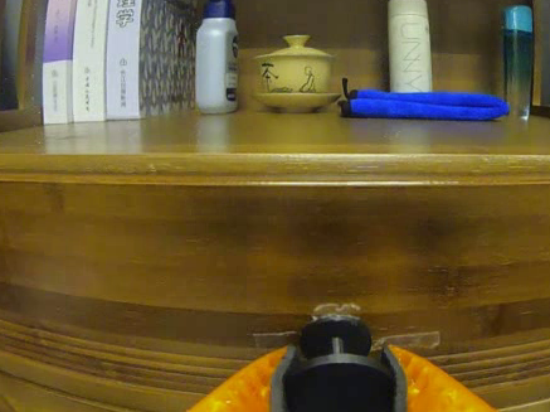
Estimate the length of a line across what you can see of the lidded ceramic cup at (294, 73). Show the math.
True size ≈ 6.9 cm
Edge pixels: (257, 77), (331, 71)
Size in the image = √((331 - 257)² + (77 - 71)²) = 74 px
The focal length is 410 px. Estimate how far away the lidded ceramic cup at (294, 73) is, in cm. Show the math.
Depth = focal length · true size / size in the image = 410 · 6.9 / 74 = 38.2 cm
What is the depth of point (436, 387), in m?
0.109
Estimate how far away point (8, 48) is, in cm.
24.0
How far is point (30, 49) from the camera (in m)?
0.268
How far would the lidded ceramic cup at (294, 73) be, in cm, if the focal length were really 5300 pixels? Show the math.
Depth = focal length · true size / size in the image = 5300 · 6.9 / 74 = 494.2 cm
